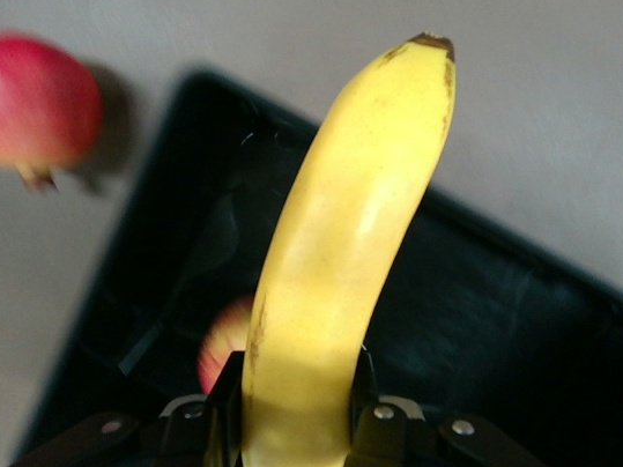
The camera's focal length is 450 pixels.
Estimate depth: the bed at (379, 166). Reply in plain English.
This image doesn't seem to have a bed in it.
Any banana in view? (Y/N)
Y
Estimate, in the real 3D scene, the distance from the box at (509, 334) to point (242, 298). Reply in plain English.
~7.6 in
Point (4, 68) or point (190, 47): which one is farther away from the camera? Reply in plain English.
Point (190, 47) is the farther one.
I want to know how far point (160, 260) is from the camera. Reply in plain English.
12.2 in or so.
